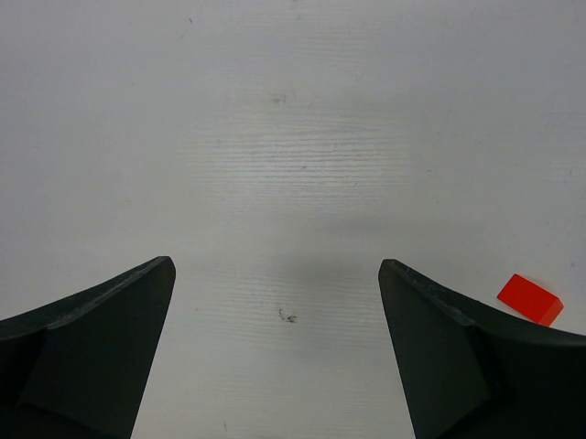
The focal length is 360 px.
Give the 3D distance separating the surface at (330, 19) and the small dark scuff at (287, 317).
Answer:
25.2 cm
Give the 3D distance separating the surface at (189, 209) and the surface at (429, 292).
Answer:
24.7 cm
Give the 3D distance separating the surface at (363, 187) and the surface at (100, 119).
Answer:
23.8 cm
Give the 3D distance separating the surface at (386, 236) and the surface at (409, 91).
Answer:
12.0 cm
Please verify whether the lens is less than 40 cm from the small dark scuff at (287, 317).
Answer:
yes
From where this photo was taken, how far away is the surface at (429, 292)?
Answer:
10.3 cm
How far does the surface at (386, 236) lie from the point of view of this shot?
Answer:
29.7 cm
distance camera the surface at (100, 119)
Answer:
31.4 cm
